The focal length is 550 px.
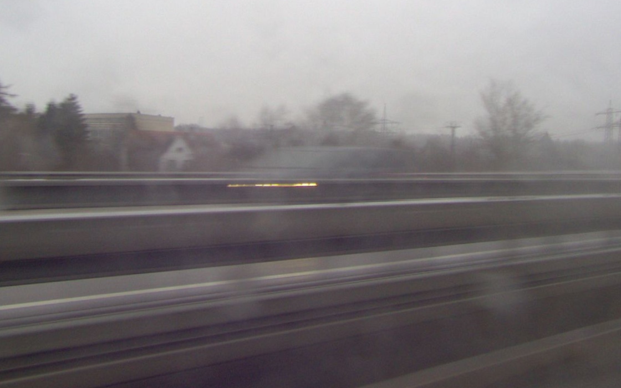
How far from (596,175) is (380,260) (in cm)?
303

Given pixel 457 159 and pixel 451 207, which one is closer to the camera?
pixel 451 207

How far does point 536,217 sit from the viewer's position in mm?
4773

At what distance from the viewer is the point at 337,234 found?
341 centimetres

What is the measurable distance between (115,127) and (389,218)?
1774cm

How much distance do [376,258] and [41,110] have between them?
242 feet

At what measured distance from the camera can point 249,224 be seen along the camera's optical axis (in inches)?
121

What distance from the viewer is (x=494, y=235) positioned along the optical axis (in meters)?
6.13

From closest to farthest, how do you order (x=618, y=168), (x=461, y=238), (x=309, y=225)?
(x=309, y=225)
(x=461, y=238)
(x=618, y=168)

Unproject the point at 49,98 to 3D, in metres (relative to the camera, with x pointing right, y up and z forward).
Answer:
(-35.87, 12.56, 70.98)

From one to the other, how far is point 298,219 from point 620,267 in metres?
3.41

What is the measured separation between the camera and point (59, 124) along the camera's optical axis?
7101cm

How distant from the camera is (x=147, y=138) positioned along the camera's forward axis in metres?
20.5

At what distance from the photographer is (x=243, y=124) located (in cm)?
5455

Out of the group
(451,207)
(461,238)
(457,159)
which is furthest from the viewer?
(457,159)

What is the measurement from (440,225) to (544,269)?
1045 millimetres

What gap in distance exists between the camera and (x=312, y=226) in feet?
10.8

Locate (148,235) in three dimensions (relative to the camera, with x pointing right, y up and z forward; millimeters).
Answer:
(-821, -205, 2707)

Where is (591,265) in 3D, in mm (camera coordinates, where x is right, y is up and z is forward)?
(2340, -565, 4985)

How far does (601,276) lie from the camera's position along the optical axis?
16.2 ft

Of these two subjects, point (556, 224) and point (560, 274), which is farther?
point (556, 224)

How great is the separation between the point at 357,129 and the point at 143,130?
1195 inches

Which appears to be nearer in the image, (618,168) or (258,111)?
(618,168)
